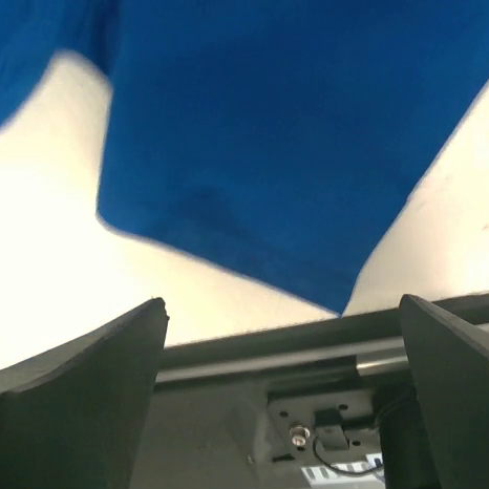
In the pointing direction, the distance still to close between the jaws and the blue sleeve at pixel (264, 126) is 75 mm.
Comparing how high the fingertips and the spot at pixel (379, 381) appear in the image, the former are higher.
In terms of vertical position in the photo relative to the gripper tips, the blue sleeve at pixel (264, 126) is further up.
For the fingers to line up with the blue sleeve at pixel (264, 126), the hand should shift 9 mm to the left.
